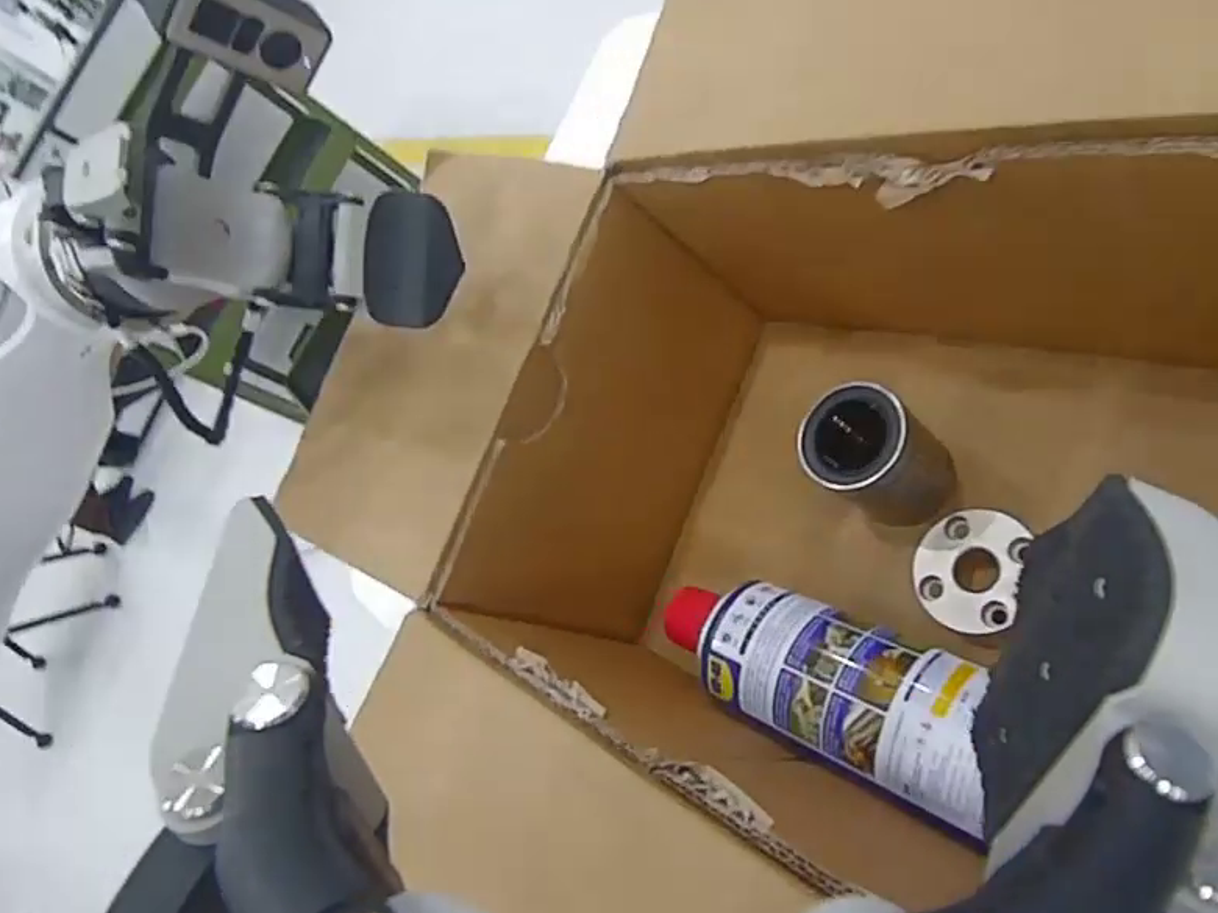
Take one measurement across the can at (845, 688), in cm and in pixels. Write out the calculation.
Actual size ~ 5.7 cm
Opposite edges: (810, 752), (877, 632)
Size in the image = sqrt((877 - 810)**2 + (752 - 632)**2) = 137 px
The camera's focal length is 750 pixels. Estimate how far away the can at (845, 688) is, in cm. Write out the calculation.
Distance from the camera = focal length * actual size / size in the image = 750 * 5.7 / 137 = 31.2 cm
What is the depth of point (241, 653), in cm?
9.0
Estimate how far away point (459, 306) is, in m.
0.375
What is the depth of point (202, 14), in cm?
27.6
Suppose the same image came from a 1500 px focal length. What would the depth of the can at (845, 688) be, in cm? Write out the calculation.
Distance from the camera = focal length * actual size / size in the image = 1500 * 5.7 / 137 = 62.4 cm
